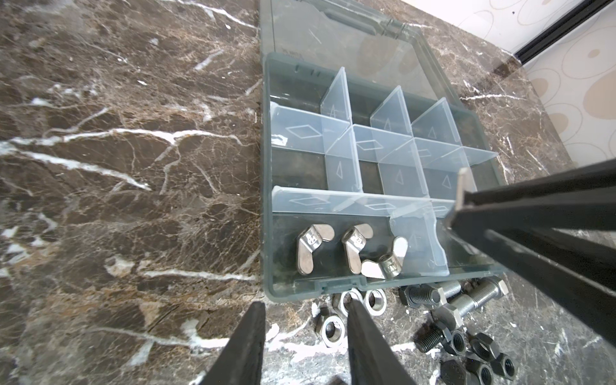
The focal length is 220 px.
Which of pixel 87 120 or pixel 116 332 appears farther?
pixel 87 120

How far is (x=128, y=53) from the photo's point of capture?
20.3 centimetres

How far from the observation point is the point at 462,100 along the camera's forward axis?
0.40 metres

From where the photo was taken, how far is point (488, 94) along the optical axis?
0.45 m

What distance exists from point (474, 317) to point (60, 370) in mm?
361

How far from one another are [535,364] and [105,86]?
0.53 m

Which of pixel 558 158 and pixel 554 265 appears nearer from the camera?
pixel 554 265

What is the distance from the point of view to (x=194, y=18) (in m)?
0.24

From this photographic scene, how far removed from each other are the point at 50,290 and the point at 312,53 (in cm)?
32.9

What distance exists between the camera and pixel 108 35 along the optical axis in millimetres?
202

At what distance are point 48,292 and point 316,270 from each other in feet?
0.60

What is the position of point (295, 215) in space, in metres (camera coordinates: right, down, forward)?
(-0.010, 0.022, 0.208)

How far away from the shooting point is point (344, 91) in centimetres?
20.8

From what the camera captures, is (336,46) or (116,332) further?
(336,46)

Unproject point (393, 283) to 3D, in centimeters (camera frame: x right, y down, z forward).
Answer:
(6.8, 6.7, 17.0)

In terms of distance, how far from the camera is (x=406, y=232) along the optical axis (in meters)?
0.22

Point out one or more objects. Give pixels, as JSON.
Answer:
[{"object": "containers", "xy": [333, 273]}]

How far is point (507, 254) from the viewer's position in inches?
4.29
